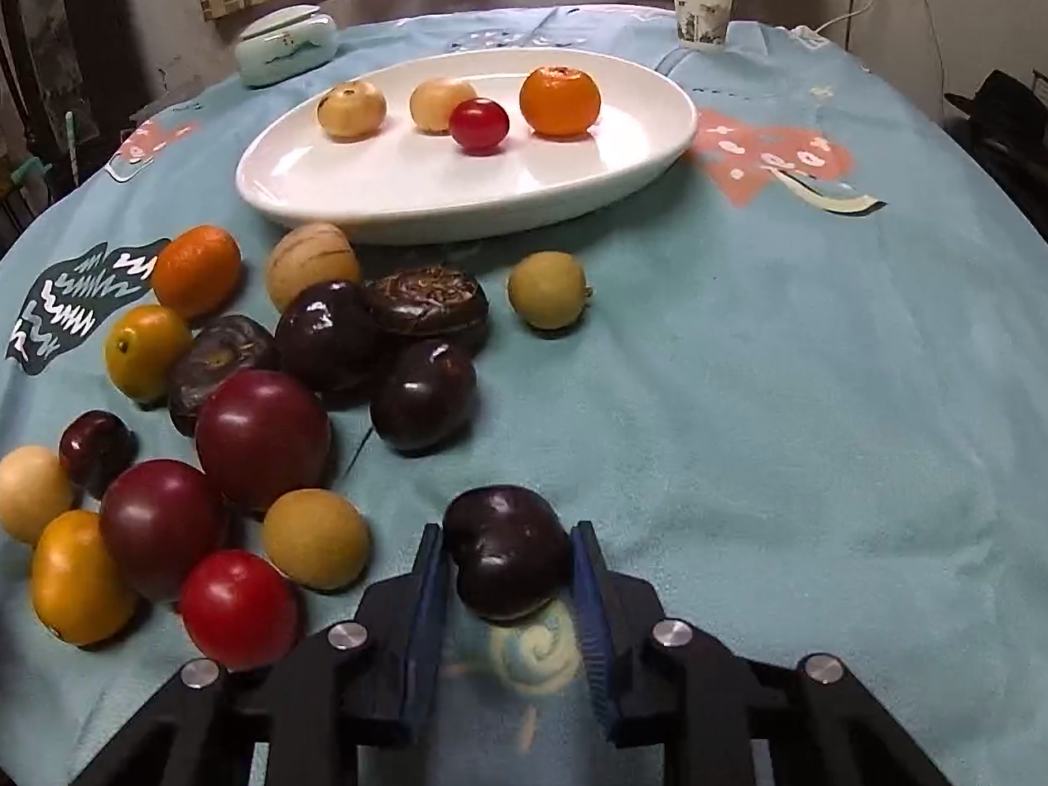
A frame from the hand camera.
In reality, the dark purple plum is 0.03 m wide.
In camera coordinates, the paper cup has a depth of 0.39 m.
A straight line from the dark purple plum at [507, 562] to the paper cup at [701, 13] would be 0.57 m long.
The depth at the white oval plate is 0.24 m.
